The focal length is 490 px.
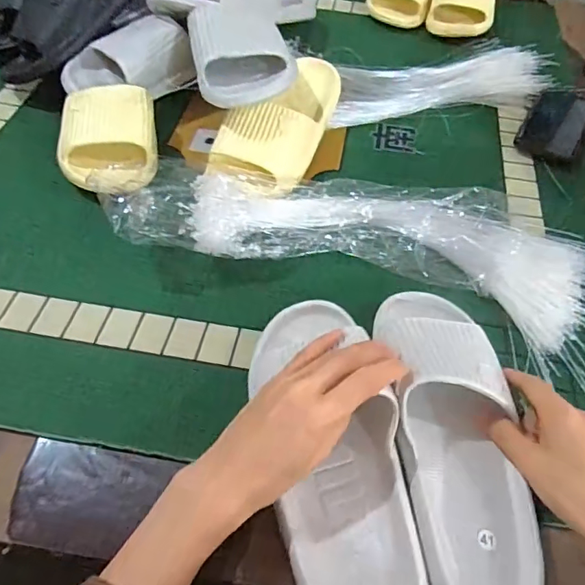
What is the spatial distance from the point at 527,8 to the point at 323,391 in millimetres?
819

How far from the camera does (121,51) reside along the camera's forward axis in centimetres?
61.5

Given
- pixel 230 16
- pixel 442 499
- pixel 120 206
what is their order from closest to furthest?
1. pixel 442 499
2. pixel 120 206
3. pixel 230 16

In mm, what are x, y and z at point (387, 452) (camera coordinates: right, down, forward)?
(72, 118, 370)

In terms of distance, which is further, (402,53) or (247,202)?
(402,53)

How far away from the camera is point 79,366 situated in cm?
46.9

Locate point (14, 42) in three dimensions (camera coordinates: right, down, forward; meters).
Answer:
(-0.368, -0.333, 0.668)

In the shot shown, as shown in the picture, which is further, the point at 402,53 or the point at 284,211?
the point at 402,53

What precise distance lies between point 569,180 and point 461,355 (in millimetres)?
346

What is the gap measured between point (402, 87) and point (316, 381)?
51.2 centimetres

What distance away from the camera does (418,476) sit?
366 millimetres

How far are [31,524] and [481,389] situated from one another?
0.345 metres

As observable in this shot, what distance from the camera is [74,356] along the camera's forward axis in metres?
0.470

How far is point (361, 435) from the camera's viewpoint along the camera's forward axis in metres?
0.383

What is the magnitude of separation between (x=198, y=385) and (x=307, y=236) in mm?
180

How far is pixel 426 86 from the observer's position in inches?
26.70

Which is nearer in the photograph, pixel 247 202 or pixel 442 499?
pixel 442 499

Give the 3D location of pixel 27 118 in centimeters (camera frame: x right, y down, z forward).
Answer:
(-32.8, -21.8, 63.1)

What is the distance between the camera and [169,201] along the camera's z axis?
18.29 inches

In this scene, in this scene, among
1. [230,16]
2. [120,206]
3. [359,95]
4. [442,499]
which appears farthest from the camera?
[359,95]

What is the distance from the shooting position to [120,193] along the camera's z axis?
18.50 inches

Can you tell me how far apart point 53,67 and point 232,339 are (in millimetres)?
436

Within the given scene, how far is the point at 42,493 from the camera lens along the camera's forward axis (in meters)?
0.392
